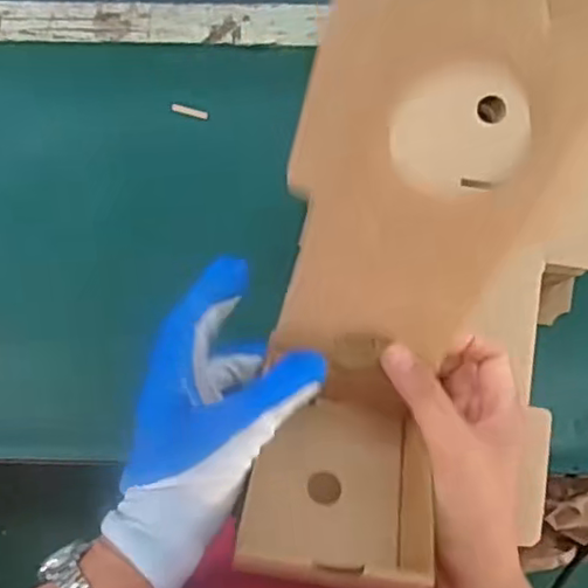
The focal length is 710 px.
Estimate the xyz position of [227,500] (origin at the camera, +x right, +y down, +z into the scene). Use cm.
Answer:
(-3.3, 10.1, 33.5)

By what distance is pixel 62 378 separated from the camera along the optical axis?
55.4 cm

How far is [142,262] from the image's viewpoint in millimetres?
584

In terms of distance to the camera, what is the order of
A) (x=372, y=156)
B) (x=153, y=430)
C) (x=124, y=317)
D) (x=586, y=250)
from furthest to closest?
(x=124, y=317) → (x=586, y=250) → (x=153, y=430) → (x=372, y=156)

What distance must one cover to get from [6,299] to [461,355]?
367mm

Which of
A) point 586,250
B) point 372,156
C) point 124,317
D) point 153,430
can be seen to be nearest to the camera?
point 372,156

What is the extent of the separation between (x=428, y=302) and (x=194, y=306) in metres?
0.12

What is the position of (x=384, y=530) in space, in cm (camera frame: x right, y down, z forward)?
(5.0, 13.1, 38.4)

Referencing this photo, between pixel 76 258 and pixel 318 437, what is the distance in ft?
0.92

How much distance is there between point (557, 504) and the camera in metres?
1.22

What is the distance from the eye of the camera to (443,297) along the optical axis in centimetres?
35.7

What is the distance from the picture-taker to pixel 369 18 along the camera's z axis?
266 mm

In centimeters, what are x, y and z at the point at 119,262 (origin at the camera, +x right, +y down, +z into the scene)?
(-14.3, -2.4, 58.3)

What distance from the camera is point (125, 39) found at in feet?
2.06

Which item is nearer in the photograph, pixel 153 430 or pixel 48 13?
pixel 153 430

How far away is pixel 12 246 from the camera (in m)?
0.58

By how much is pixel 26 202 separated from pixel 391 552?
41.0 cm

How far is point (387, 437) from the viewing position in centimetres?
42.1

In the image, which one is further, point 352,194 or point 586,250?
point 586,250

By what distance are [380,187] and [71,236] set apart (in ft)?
1.14

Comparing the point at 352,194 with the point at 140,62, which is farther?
the point at 140,62

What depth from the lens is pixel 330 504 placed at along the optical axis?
0.39 m

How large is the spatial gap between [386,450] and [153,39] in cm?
41.0
